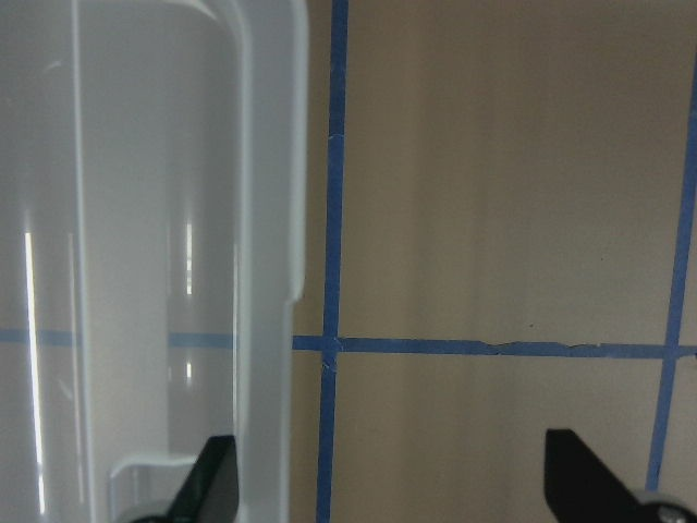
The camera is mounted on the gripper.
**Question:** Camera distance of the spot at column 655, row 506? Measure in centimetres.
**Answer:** The spot at column 655, row 506 sits about 10.6 centimetres away.

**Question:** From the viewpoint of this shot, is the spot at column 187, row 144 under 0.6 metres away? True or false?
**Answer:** True

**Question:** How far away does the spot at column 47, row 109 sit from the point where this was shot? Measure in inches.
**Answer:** That's 12.1 inches.

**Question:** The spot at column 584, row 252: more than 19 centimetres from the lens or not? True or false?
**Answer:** True

